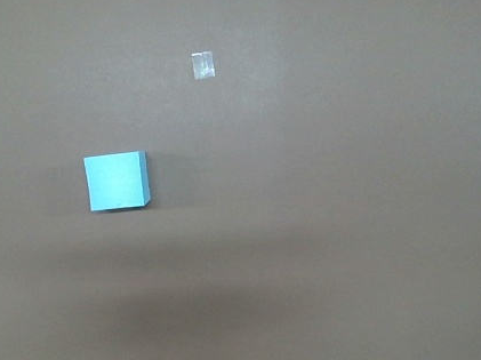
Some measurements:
Q: open gripper how much for the blue block? Use cm. No need to be exact.
A: 7 centimeters.
Q: Estimate how far from the lens the blue block is. Use cm. No need to be exact.
A: 49 centimeters.
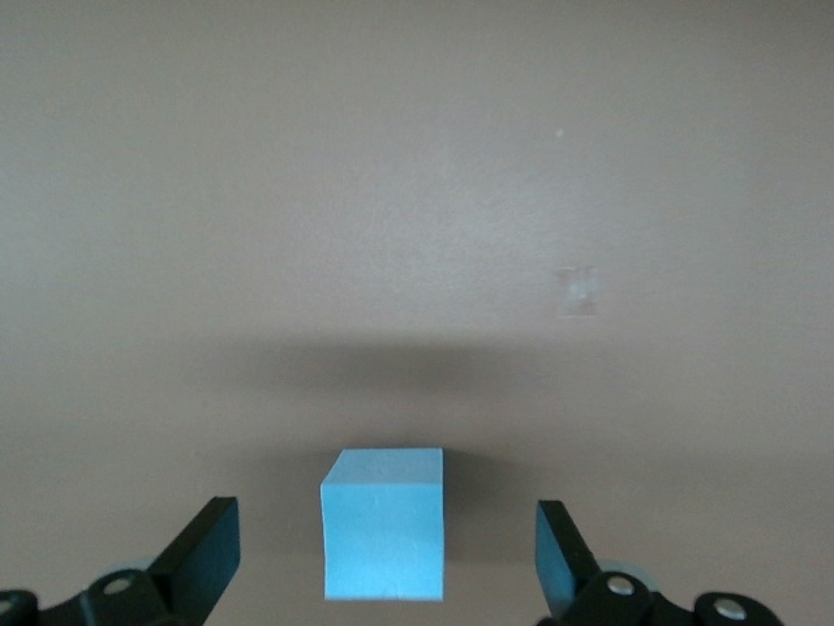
Q: Estimate how far from the lens the blue block is. Use cm. No need to be exact.
A: 26 centimeters.
